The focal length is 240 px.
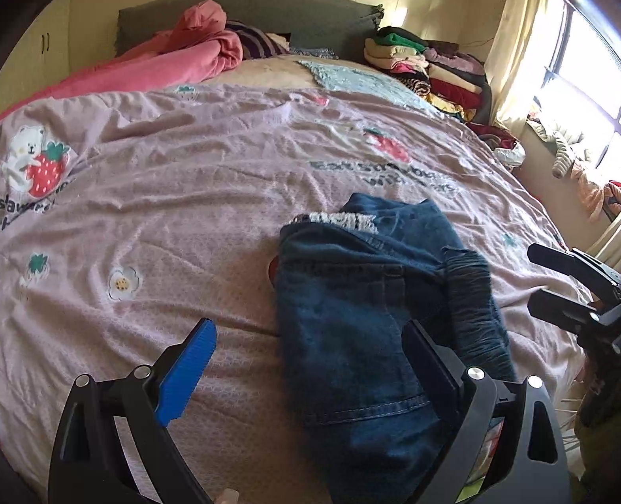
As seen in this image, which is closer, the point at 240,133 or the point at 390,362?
the point at 390,362

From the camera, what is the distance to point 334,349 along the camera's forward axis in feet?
0.39

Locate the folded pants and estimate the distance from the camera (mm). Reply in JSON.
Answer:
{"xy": [351, 312], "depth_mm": 136}

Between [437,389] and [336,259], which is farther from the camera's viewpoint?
[336,259]

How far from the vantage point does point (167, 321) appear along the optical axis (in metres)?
0.14

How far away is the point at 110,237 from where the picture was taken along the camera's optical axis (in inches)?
6.87

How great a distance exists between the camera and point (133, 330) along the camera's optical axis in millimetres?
119

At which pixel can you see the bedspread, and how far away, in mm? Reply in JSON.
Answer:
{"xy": [193, 202], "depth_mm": 213}

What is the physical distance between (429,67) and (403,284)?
187.7cm

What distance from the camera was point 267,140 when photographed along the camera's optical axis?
0.29 meters

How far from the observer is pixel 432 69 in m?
1.20

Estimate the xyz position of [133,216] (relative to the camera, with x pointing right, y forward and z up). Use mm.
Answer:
(-177, 194, 37)

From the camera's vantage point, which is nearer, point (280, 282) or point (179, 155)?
point (280, 282)

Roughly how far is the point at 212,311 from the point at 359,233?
0.11 metres

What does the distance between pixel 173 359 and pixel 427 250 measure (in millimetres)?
208

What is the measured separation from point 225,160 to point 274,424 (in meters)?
0.26

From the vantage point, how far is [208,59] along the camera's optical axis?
57.5 centimetres

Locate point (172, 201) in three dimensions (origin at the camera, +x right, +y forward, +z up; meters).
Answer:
(-0.136, 0.209, 0.051)

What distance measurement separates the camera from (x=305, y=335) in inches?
4.93
